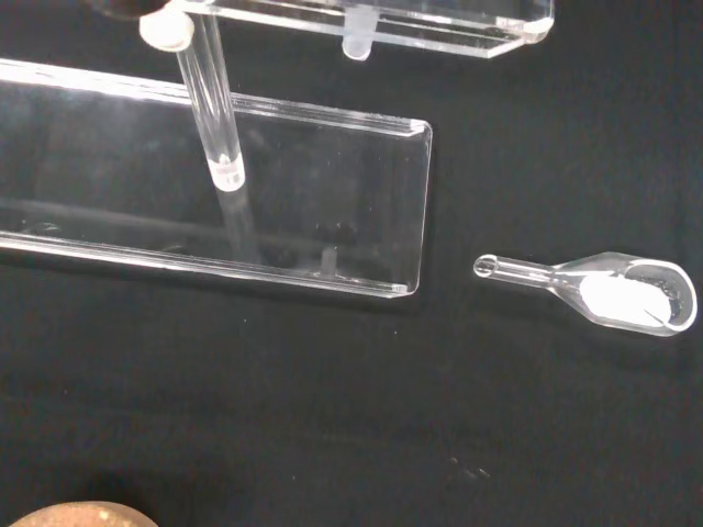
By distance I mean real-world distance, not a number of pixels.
[request] Distance, point column 613, row 336 to point column 551, row 482?
[reply] About 3.1 inches.
[request] What's the z-distance of point column 312, row 94 from the camera?
[reply] Estimated at 14.1 inches.
[request] Camera distance of point column 551, row 482?
[reply] Around 12.1 inches.
[request] Which one's further back, point column 568, row 493 or point column 45, row 38?
[reply] It would be point column 45, row 38.
[request] Can you tell how far point column 624, row 268 is from the camera?
[reply] I'd estimate 12.8 inches.
[request] Camera distance of point column 534, row 451?
[reply] It's 12.2 inches away.
[request] What's the range from the camera to point column 613, row 336?
[reply] Point column 613, row 336 sits about 13.0 inches away.
